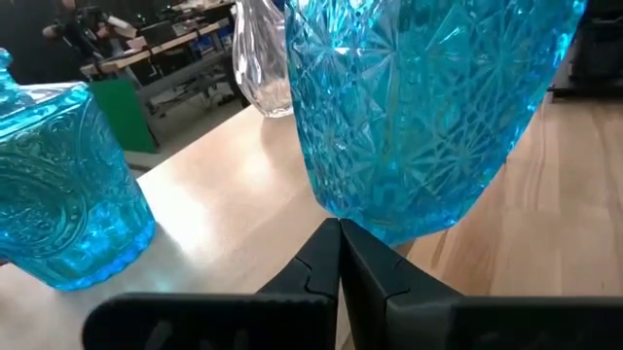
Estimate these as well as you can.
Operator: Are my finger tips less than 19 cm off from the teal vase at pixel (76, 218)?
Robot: yes
